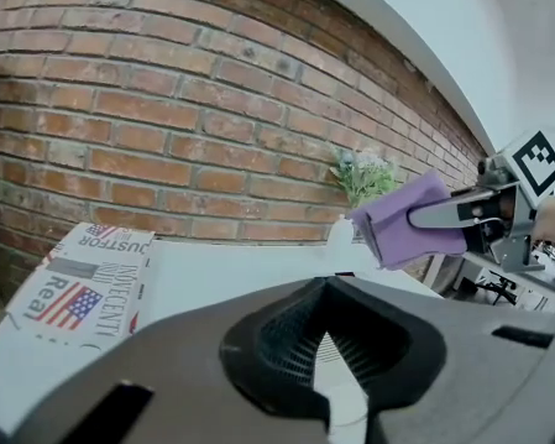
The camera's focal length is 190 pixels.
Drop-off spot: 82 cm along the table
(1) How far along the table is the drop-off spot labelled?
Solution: The drop-off spot is labelled as 82 cm along the table.
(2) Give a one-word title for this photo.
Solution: Robotics
(3) Range to the cloth at pixel <402, 222>, in cm?
Solution: 20.0
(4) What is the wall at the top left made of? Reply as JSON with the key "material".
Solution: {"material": "brick"}
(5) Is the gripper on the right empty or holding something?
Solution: Holding something
